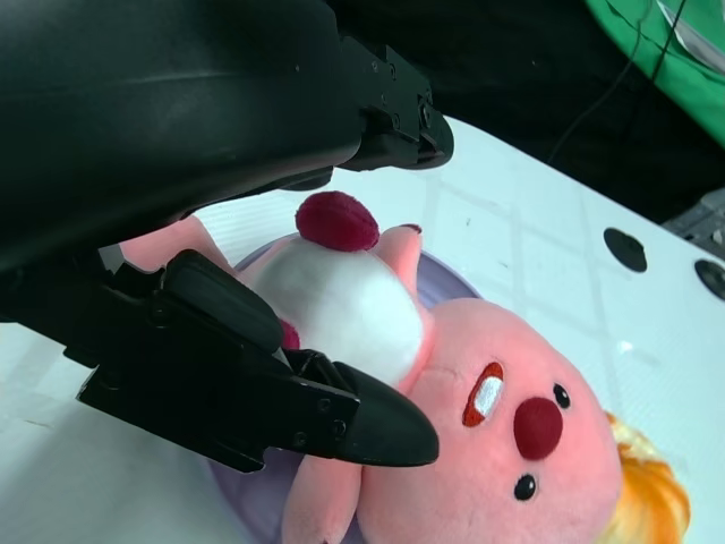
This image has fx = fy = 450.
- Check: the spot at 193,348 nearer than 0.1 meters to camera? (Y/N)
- Y
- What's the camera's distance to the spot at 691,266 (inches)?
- 20.1 inches
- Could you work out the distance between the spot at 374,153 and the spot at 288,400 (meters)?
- 0.066 meters
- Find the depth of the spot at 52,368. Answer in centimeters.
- 19.9 centimeters
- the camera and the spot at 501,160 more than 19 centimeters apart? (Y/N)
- Y
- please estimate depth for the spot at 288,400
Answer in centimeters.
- 9.2 centimeters
